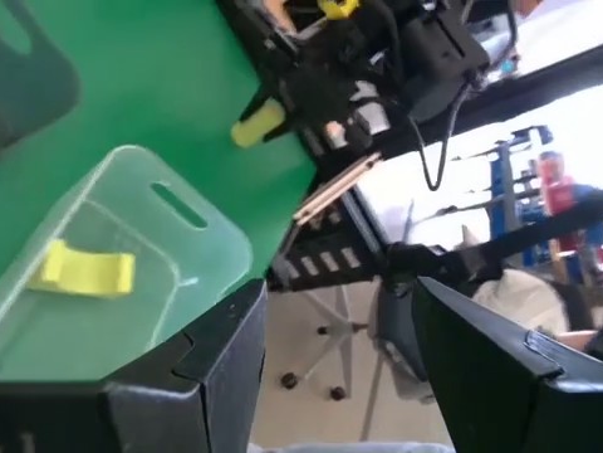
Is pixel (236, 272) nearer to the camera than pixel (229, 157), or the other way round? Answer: In this photo, of pixel (229, 157) and pixel (236, 272), the one closer to the camera is pixel (236, 272).
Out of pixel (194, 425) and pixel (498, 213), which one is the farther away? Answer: Of pixel (194, 425) and pixel (498, 213), the camera is farther from pixel (498, 213).
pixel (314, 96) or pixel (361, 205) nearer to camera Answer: When pixel (314, 96) and pixel (361, 205) are compared by distance to the camera, the closer is pixel (314, 96).
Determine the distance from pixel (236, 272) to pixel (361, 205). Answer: The Euclidean distance from pixel (236, 272) to pixel (361, 205) measures 398 mm.
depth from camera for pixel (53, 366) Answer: The distance between the lens and pixel (53, 366) is 270 mm.
